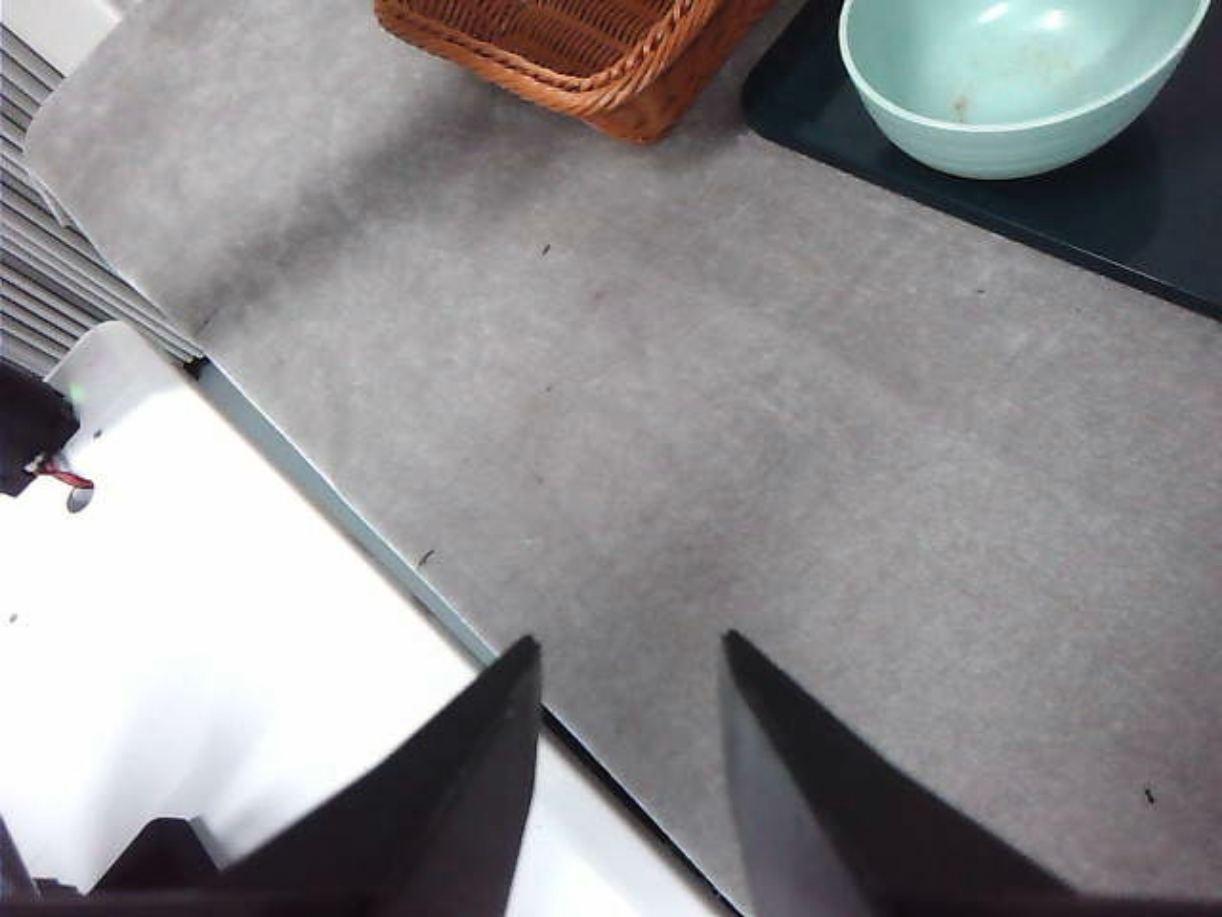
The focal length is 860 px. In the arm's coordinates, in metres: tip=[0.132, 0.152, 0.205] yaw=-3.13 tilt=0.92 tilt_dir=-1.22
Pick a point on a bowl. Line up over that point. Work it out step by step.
Bowl: pixel (982, 86)
Spot straight below the gripper: (855, 796)
Gap right in the picture ≈ 0.083 m
Gap up in the picture ≈ 0.271 m
Picture right, in the arm's axes = (cos(yaw), sin(yaw)) = (cos(-3.13), sin(-3.13)) = (-1.000, -0.012)
Picture up, in the arm's axes = (-sin(yaw), cos(yaw)) = (0.012, -1.000)
Move = gap right × picture right + gap up × picture up = 0.083 × (-1.000, -0.012) + 0.271 × (0.012, -1.000) = (-0.080, -0.272) m
New position = tip + move = (0.132, 0.152) + (-0.080, -0.272) = (0.052, -0.120) m
Distance to move = √((-0.080)² + (-0.272)²) = 0.284 m
Lined up already (within 0.02 m)? 0.284 ≥ 0.02, so no
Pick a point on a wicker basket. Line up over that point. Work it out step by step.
Wicker basket: pixel (621, 65)
Spot straight below the gripper: (855, 796)
Gap right in the picture ≈ -0.051 m
Gap up in the picture ≈ 0.273 m
Picture right, in the arm's axes = (cos(yaw), sin(yaw)) = (cos(-3.13), sin(-3.13)) = (-1.000, -0.012)
Picture up, in the arm's axes = (-sin(yaw), cos(yaw)) = (0.012, -1.000)
Move = gap right × picture right + gap up × picture up = -0.051 × (-1.000, -0.012) + 0.273 × (0.012, -1.000) = (0.054, -0.272) m
New position = tip + move = (0.132, 0.152) + (0.054, -0.272) = (0.186, -0.120) m
Distance to move = √(0.054² + (-0.272)²) = 0.277 m
Lined up already (within 0.02 m)? 0.277 ≥ 0.02, so no
